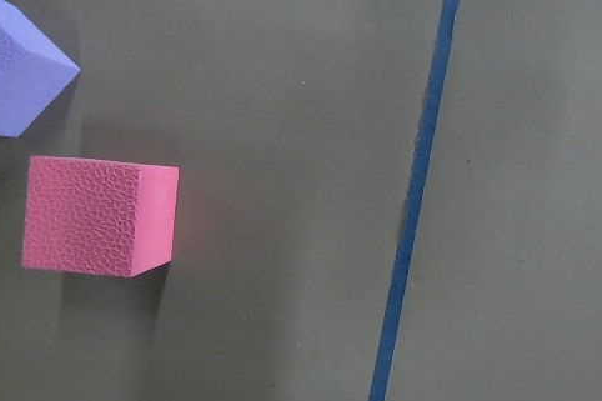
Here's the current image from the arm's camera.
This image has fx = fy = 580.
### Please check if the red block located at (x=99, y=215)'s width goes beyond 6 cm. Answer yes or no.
yes

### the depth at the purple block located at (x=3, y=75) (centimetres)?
around 31.2 cm

